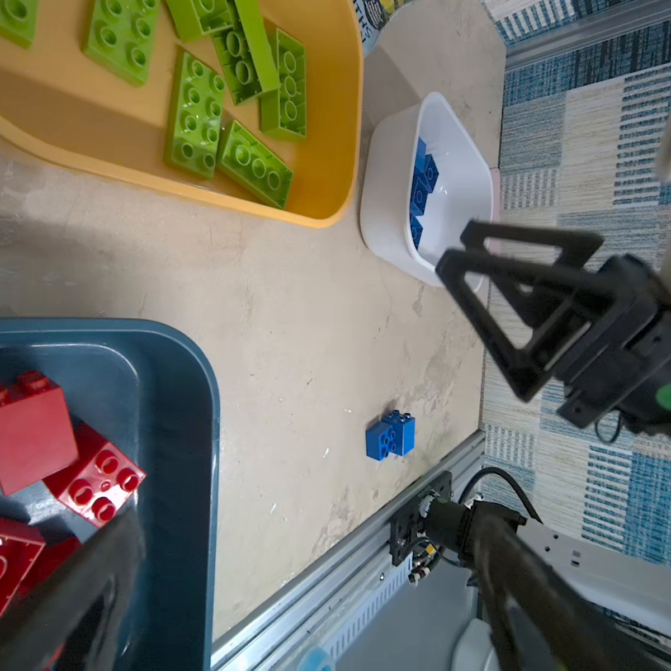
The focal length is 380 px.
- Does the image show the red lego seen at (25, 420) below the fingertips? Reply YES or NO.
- NO
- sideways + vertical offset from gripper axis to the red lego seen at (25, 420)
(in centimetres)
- 12.9cm to the left / 2.3cm down
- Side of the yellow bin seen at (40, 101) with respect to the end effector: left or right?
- left
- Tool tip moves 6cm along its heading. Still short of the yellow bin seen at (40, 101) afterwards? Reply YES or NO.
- YES
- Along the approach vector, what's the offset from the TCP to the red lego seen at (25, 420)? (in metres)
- approximately 0.070m
